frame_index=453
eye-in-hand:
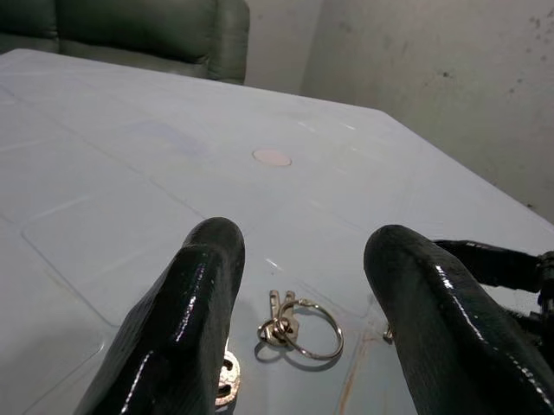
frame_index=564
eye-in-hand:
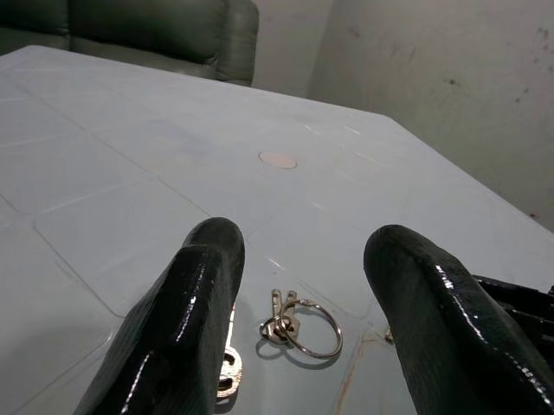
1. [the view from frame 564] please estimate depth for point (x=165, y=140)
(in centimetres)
41.2
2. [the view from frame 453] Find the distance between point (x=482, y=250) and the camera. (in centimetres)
21.2
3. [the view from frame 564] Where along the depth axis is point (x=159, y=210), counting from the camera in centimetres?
28.5
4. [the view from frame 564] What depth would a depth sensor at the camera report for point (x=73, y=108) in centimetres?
43.0
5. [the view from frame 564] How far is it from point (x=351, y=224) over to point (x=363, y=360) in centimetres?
16.1
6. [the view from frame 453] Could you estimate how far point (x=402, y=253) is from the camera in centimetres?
8.4
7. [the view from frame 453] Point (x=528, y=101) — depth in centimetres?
80.4
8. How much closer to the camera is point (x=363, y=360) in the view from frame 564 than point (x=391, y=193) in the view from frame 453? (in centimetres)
23.1
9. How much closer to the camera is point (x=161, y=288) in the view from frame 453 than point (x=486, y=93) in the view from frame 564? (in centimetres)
80.8
